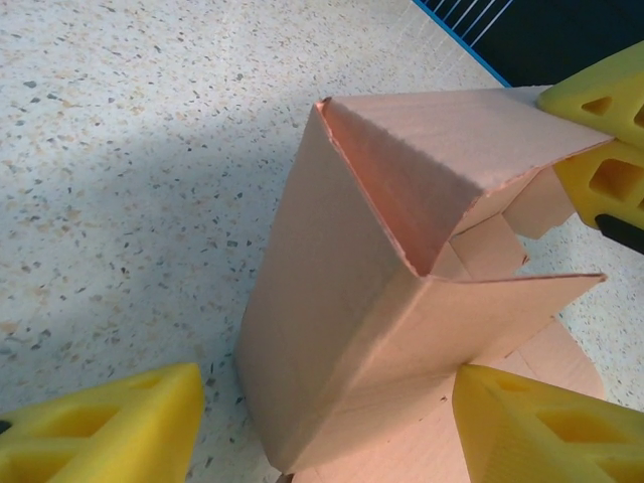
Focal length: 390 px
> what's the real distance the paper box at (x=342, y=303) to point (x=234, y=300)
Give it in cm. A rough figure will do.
About 9 cm, straight-line.
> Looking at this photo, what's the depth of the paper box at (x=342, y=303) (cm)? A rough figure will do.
Looks like 7 cm.
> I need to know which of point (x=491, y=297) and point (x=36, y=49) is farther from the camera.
Farther: point (x=36, y=49)
